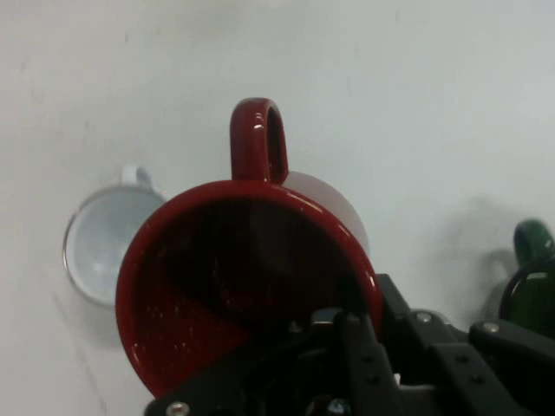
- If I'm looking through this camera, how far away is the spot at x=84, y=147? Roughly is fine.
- About 458mm.
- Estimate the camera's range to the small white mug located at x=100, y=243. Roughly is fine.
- The small white mug located at x=100, y=243 sits about 395mm away.
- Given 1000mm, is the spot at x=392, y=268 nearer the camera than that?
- yes
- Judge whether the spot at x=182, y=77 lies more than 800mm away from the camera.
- no
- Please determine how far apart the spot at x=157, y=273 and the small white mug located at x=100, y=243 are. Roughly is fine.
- Looks like 219mm.
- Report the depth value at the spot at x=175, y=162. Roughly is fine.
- About 441mm from the camera.
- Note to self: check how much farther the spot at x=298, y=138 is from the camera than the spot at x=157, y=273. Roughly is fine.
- Roughly 232mm farther from the camera.
